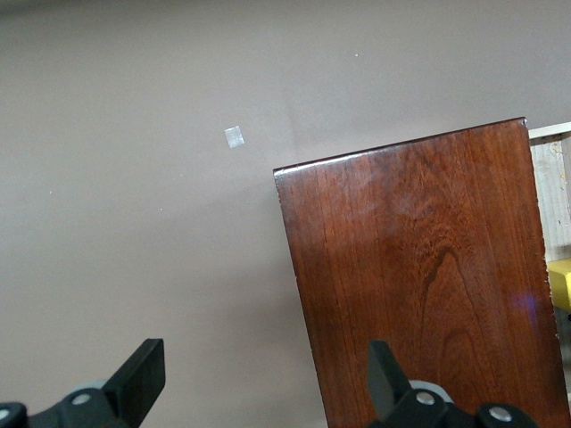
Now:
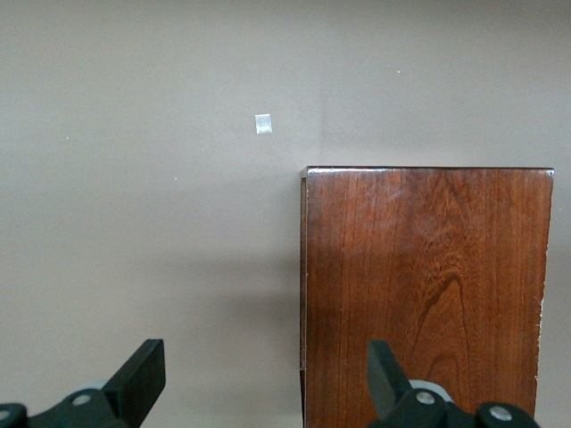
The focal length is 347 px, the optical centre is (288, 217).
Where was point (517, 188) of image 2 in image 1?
[492, 145]
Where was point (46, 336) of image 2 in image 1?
[70, 388]
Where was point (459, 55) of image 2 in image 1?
[414, 25]
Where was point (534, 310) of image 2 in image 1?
[539, 267]
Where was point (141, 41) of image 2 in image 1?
[100, 83]
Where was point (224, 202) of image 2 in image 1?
[213, 222]
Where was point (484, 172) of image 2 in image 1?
[453, 136]
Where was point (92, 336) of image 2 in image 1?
hidden
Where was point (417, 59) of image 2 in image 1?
[373, 38]
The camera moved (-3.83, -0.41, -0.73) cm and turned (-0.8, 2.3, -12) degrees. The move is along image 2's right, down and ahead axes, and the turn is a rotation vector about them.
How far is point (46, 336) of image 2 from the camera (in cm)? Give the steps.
Match in image 1: (70, 388)
Lens distortion: small
Without the rotation = (70, 388) rotated by (0.8, -2.3, 12) degrees = (20, 335)
Parallax in x = 20 − 46 = -26 px
Pixels from centre = 20 − 288 = -268 px
Depth = (focal length × move right − pixels from centre × move ahead) ÷ parallax = (347 × (-3.83) − (-268) × (-0.73)) ÷ (-26) = (-1329.01 − 195.64) ÷ (-26) = -1524.65 ÷ (-26) = 58.6 cm
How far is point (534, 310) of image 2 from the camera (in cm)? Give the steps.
Match in image 1: (539, 267)
Lens distortion: small
Without the rotation = (539, 267) rotated by (0.8, -2.3, 12) degrees = (503, 309)
Parallax in x = 503 − 534 = -31 px
Pixels from centre = 503 − 288 = 215 px
Depth = (focal length × move right − pixels from centre × move ahead) ÷ parallax = (347 × (-3.83) − 215 × (-0.73)) ÷ (-31) = (-1329.01 − (-156.95)) ÷ (-31) = -1172.06 ÷ (-31) = 37.8 cm
